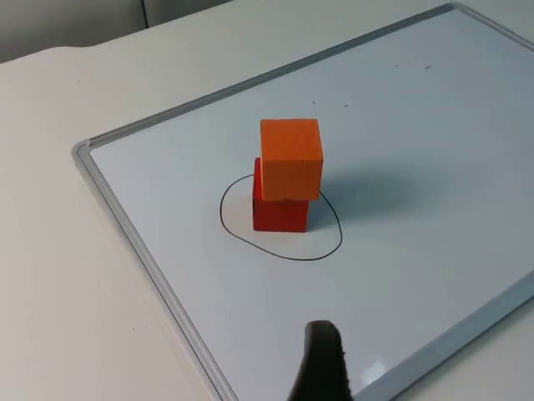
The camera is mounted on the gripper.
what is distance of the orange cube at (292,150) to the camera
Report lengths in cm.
The camera sees the orange cube at (292,150) at a depth of 40.8 cm.
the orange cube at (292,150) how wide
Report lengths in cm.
The width across the orange cube at (292,150) works out to 4.8 cm.
